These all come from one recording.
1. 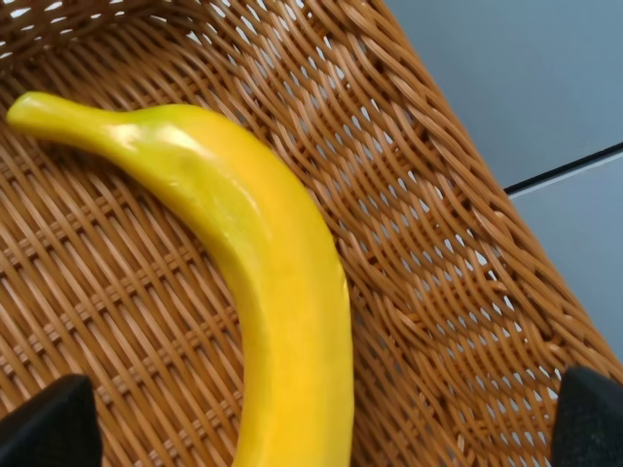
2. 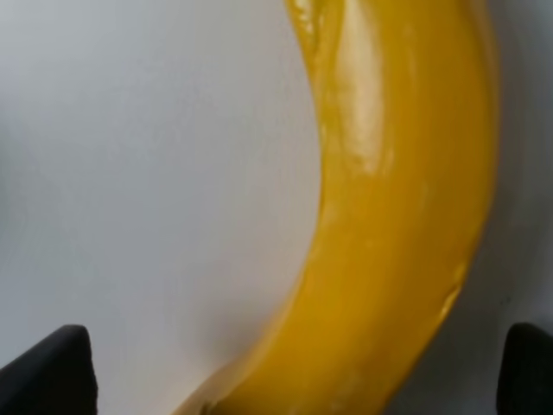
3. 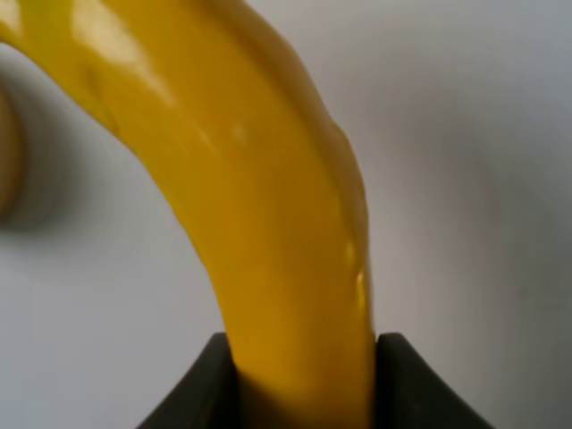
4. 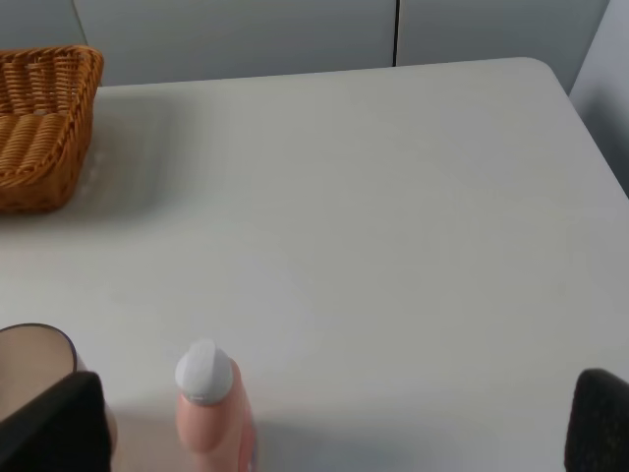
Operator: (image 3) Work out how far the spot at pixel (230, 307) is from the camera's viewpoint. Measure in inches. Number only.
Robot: 3.4
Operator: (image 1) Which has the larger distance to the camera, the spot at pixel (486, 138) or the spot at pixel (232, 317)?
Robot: spot at pixel (486, 138)
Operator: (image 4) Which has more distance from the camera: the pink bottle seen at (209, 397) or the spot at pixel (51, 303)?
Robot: spot at pixel (51, 303)
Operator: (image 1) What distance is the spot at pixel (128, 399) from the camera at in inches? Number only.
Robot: 7.9
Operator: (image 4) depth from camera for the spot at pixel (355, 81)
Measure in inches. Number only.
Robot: 25.3
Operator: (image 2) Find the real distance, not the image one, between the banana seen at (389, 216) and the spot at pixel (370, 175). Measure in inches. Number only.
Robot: 0.3
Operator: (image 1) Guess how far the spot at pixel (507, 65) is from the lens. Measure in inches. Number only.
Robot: 15.3
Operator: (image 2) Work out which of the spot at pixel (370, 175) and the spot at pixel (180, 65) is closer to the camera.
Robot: spot at pixel (370, 175)
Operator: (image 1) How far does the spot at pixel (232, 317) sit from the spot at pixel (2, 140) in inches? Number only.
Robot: 3.9
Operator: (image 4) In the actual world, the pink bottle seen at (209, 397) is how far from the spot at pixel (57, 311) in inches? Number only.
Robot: 8.4
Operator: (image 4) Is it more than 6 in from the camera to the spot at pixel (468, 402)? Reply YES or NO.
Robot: YES.
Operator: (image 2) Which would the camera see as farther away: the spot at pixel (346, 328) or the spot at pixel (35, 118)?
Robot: spot at pixel (35, 118)
